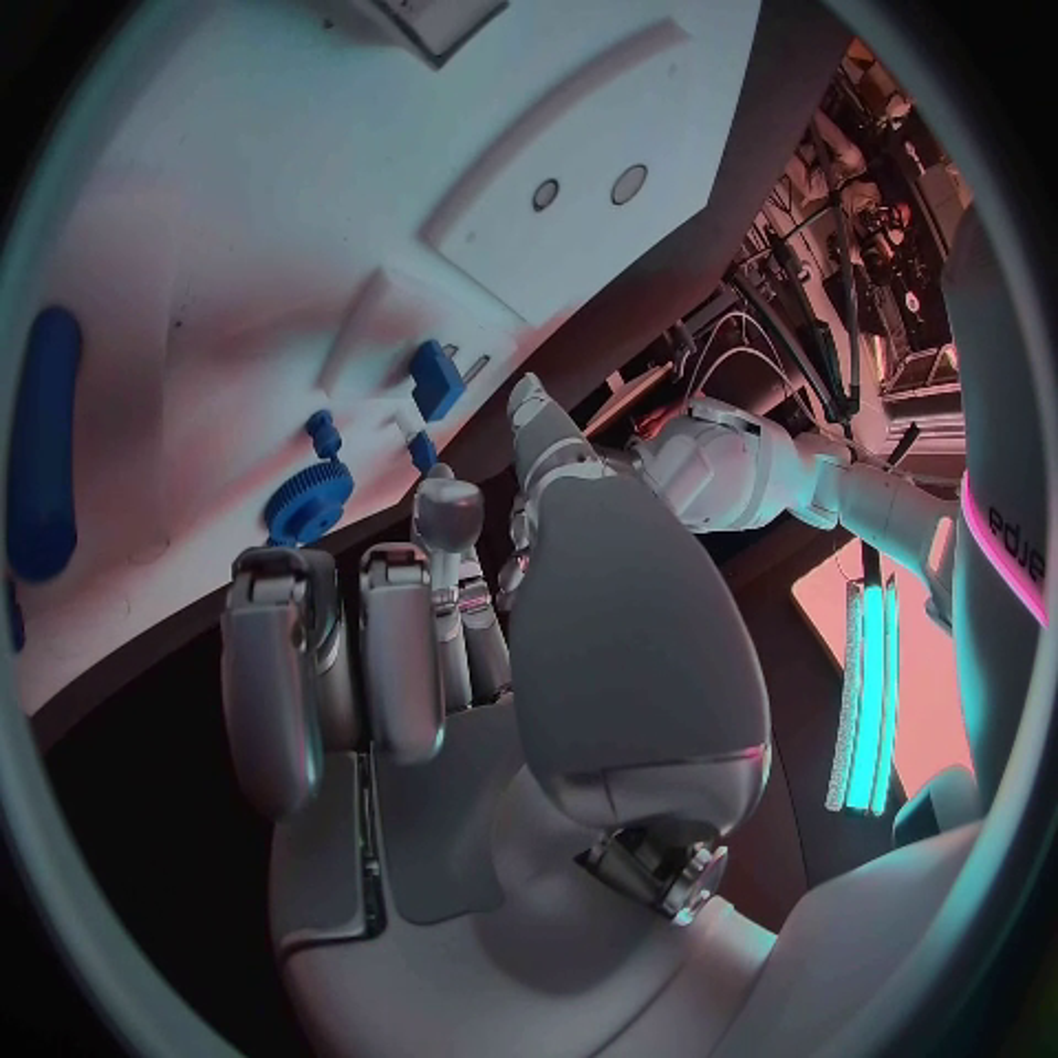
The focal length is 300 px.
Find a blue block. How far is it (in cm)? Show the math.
Pixel: (439, 384)
Edge pixels: (419, 352), (449, 411)
Size in the image = sqrt((449 - 419)^2 + (411 - 352)^2) = 66 px
Real size: about 2.7 cm
Distance from the camera = focal length * real size / size in the image = 300 * 2.7 / 66 = 12.3 cm
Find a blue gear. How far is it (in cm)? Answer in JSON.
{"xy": [307, 505], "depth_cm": 15.1}
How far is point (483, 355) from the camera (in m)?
0.168
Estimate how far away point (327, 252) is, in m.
0.062
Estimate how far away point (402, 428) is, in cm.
18.2
